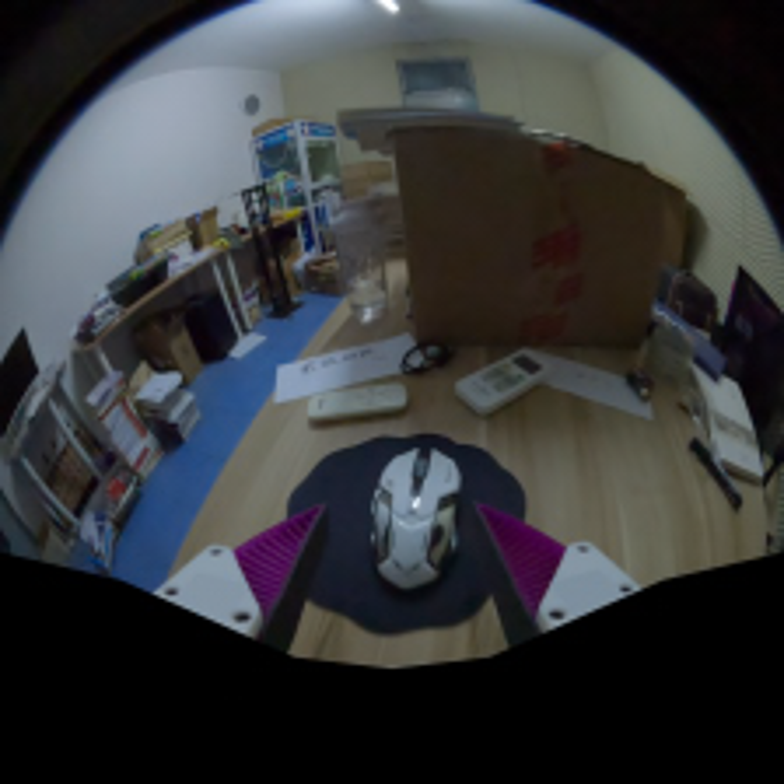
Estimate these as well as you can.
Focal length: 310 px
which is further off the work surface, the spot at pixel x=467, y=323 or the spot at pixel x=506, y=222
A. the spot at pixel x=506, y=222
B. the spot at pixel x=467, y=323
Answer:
A
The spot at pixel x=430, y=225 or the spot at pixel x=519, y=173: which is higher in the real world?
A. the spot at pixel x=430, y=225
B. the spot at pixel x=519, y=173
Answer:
B
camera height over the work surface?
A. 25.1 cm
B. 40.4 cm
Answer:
A
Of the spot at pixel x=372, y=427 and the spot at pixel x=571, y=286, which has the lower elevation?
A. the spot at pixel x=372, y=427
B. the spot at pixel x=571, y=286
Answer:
A
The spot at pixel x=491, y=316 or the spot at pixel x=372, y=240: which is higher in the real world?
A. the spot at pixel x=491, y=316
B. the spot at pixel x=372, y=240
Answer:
B
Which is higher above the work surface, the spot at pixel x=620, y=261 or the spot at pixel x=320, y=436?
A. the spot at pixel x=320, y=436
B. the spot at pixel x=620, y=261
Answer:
B
